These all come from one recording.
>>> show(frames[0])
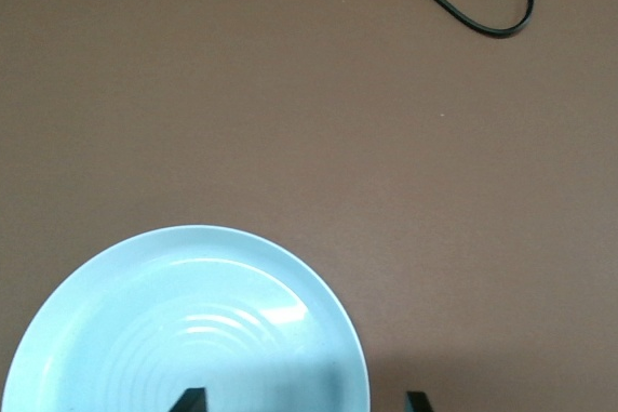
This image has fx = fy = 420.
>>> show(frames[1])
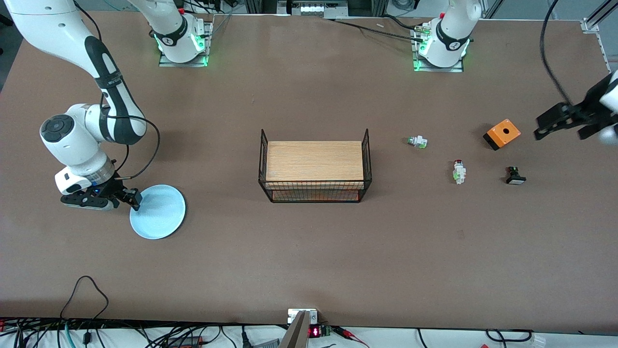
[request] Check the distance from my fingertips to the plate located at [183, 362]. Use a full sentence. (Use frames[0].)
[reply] Measured at the fingertips, my distance to the plate located at [183, 362] is 9.7cm.
